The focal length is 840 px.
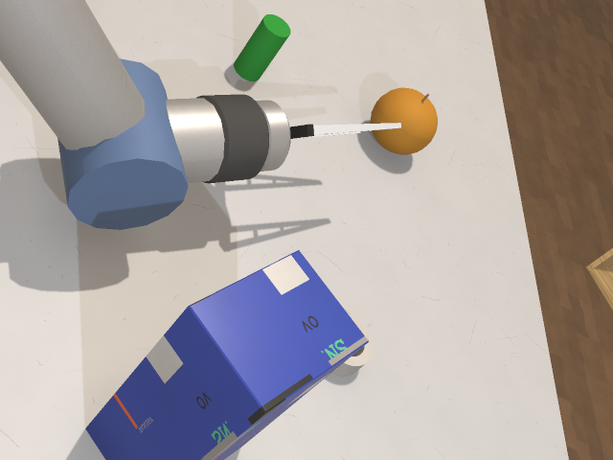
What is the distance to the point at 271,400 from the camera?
42.3 cm

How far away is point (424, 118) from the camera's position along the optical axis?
0.849m

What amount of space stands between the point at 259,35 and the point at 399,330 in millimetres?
306

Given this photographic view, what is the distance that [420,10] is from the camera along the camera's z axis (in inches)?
43.70

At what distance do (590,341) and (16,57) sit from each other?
2170 mm

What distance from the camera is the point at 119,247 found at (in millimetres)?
633

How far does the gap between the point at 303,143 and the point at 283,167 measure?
0.048 m

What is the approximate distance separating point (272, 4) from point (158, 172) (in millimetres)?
432

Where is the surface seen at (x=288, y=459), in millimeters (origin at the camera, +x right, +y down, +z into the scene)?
(-13, 166, 606)

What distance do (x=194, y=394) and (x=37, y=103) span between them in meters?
0.216

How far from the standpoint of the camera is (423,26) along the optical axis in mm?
1090

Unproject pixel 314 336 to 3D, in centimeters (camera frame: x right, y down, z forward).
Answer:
(0.4, 5.9, 46.2)

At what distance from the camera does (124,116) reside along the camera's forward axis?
21.66 inches

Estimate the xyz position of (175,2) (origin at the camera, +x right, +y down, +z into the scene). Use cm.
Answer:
(-13.2, -23.1, 84.5)

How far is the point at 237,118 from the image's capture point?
62.6 centimetres

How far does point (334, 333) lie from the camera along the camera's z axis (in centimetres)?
47.2

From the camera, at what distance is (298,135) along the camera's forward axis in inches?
25.91

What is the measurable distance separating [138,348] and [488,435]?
320 mm
